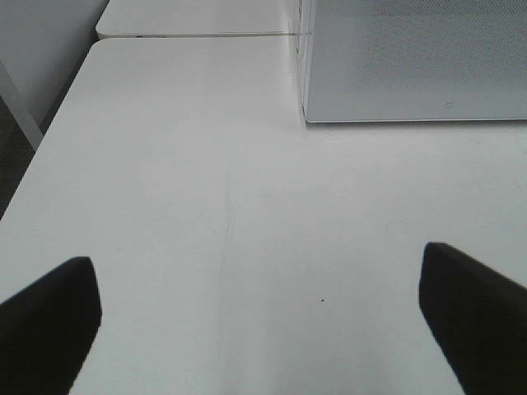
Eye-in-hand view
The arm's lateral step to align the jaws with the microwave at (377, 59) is 136 millimeters right.
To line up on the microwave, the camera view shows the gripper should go up.
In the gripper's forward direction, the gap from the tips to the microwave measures 376 millimeters.
